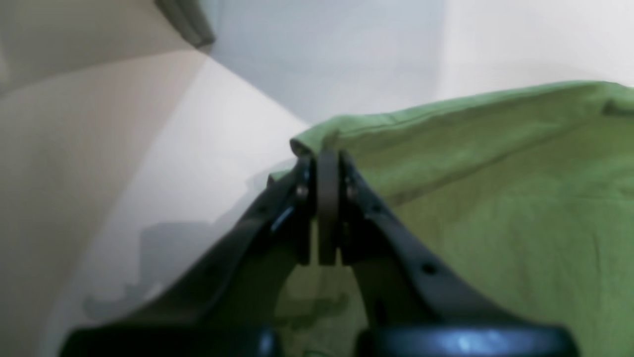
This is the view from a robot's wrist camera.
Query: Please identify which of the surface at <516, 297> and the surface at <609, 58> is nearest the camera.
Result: The surface at <516, 297>.
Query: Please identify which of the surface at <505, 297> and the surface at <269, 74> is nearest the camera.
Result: The surface at <505, 297>.
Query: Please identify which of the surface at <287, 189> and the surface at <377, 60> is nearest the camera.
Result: The surface at <287, 189>.
